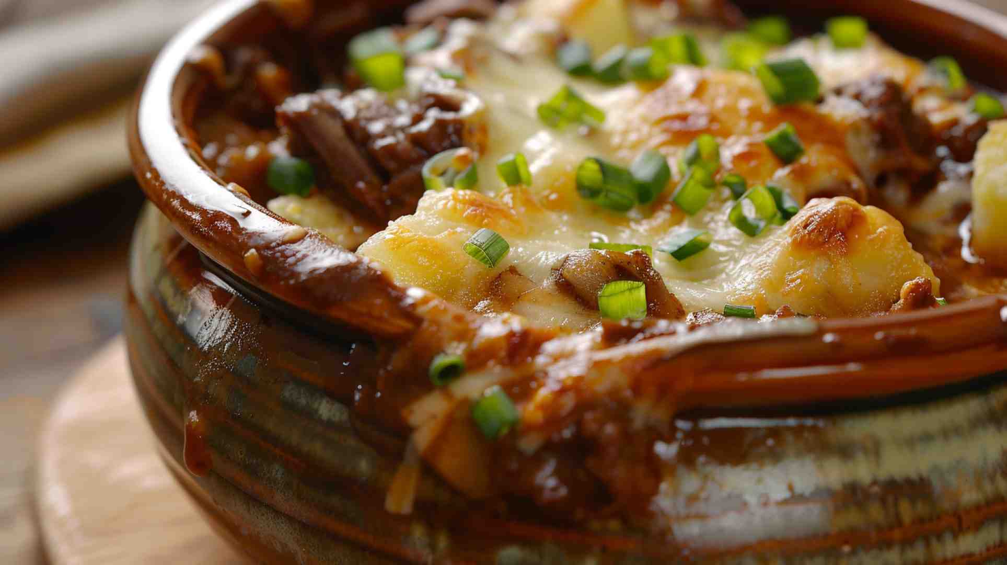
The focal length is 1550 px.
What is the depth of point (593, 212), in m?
0.258
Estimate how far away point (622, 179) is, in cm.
25.9
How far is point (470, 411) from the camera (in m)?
0.205
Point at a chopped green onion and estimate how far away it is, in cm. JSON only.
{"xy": [621, 247], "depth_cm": 24.1}
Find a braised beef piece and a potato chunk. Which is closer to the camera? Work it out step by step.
Braised beef piece: pixel (370, 143), depth: about 27.3 cm
Potato chunk: pixel (838, 261), depth: about 23.7 cm
Compare the depths: 23.7 < 27.3
Answer: potato chunk
